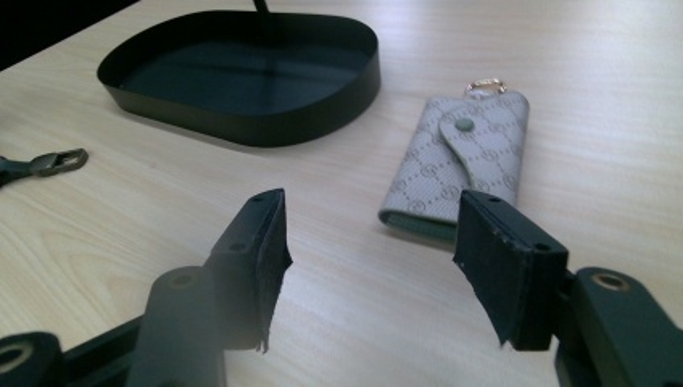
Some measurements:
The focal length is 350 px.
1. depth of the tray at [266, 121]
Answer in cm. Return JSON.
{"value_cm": 24.0}
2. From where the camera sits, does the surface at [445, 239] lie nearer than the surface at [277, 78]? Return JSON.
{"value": true}
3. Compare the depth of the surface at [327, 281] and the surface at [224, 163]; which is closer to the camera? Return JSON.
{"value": "surface at [327, 281]"}
